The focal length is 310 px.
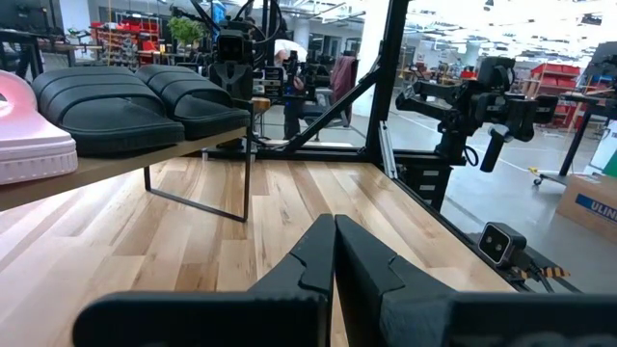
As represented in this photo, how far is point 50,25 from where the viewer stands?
4.612m

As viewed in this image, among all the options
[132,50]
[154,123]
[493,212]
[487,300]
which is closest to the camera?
[487,300]

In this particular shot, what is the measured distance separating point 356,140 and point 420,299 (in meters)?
0.943

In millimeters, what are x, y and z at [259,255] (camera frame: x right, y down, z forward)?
(-65, 102, 400)

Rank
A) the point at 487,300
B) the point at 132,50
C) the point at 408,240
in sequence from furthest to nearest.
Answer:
the point at 132,50, the point at 408,240, the point at 487,300

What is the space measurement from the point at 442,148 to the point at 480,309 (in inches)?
36.91

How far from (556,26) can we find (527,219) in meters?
3.125

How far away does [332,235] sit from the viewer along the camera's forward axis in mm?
86

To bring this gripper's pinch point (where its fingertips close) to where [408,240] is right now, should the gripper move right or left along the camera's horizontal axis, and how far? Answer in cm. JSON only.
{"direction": "right", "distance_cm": 13.7}

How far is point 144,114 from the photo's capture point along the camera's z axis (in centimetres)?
27.6

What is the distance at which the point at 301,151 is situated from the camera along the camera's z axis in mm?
786

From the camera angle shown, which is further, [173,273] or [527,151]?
[527,151]

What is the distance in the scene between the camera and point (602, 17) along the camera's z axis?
13.129ft

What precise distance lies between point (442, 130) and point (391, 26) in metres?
0.336

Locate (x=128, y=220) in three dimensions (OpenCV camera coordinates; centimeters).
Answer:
(-26.0, 6.3, 44.3)

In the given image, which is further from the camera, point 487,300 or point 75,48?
point 75,48

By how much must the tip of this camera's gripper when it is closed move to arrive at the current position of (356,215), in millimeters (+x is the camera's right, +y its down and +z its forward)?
(68, 48, 424)

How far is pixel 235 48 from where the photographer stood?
53.7 centimetres

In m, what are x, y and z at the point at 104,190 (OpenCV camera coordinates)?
(-0.346, 0.024, 0.520)

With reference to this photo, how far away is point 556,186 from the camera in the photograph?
3.777 metres

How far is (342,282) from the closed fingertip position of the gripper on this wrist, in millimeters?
24

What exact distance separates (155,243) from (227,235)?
90mm

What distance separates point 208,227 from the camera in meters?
0.447

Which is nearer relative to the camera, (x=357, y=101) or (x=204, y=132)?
(x=204, y=132)

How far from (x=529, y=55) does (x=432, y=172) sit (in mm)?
4841

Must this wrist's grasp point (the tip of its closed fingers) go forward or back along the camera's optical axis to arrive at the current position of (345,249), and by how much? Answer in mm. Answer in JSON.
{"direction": "back", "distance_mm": 26}

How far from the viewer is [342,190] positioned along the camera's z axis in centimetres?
63.0
